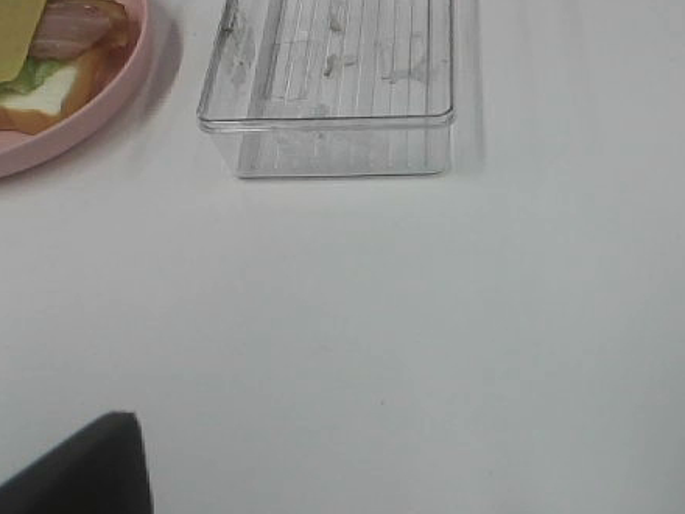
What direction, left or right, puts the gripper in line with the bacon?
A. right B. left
B.
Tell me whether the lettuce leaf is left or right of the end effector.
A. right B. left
B.
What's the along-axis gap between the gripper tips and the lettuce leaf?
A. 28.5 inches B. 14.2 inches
B.
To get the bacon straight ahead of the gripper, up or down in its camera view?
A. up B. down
A.
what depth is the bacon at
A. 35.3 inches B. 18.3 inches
B.
